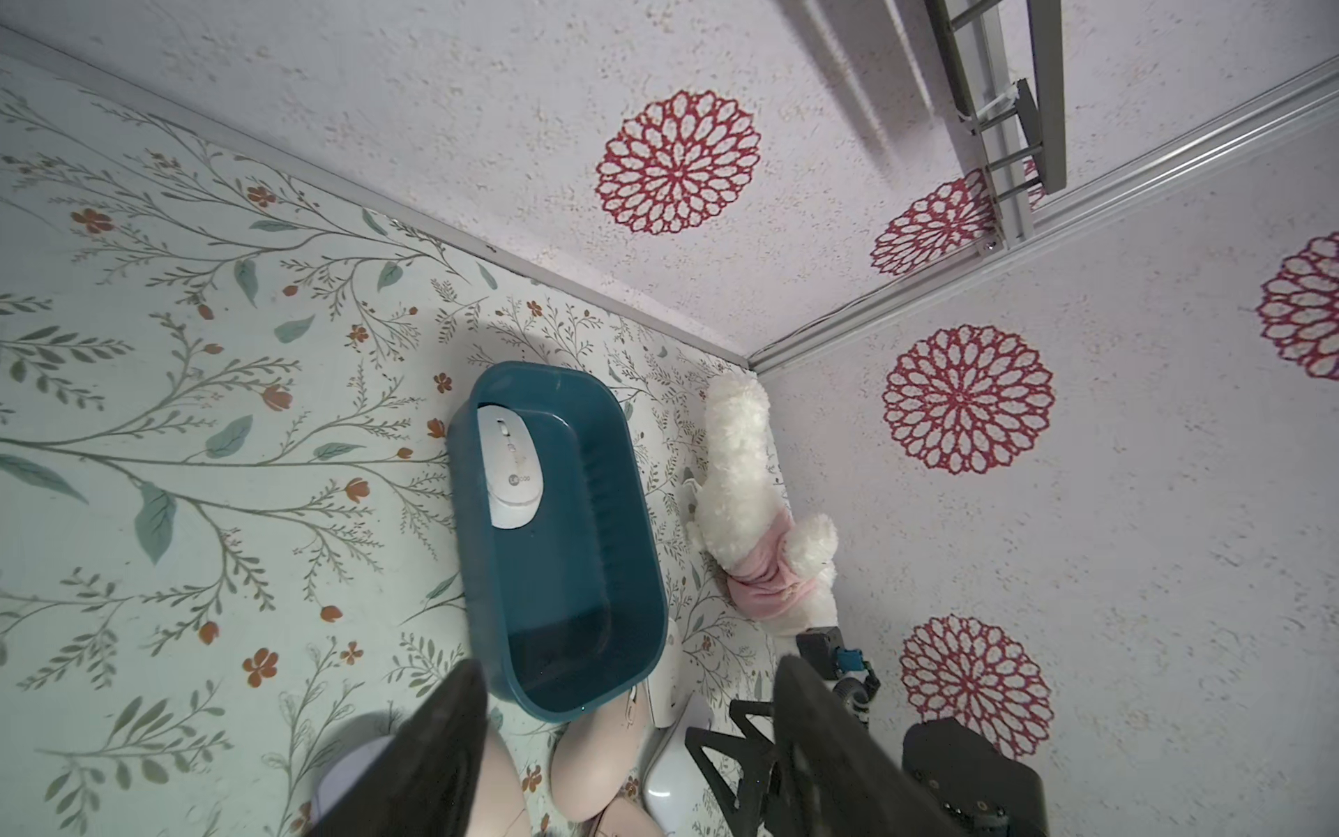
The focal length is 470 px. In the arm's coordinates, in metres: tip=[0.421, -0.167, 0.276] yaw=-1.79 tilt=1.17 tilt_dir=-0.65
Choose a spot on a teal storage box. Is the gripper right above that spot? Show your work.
Teal storage box: at (580, 552)
Going straight down, the gripper lands at: (301, 694)
Offset right in the image ≈ 0.185 m
Offset up in the image ≈ 0.108 m
Image right, in the arm's axes = (cos(yaw), sin(yaw)) = (cos(-1.79), sin(-1.79)) = (-0.217, -0.976)
Image up, in the arm's axes = (-sin(yaw), cos(yaw)) = (0.976, -0.217)
Move = offset right × image right + offset up × image up = 0.185 × (-0.217, -0.976) + 0.108 × (0.976, -0.217) = (0.065, -0.204) m
New position = tip + move = (0.421, -0.167) + (0.065, -0.204) = (0.486, -0.371) m
Length of the move = √(0.065² + (-0.204)²) = 0.214 m
Lined up (within 0.02 m)? 0.214 ≥ 0.02, so no
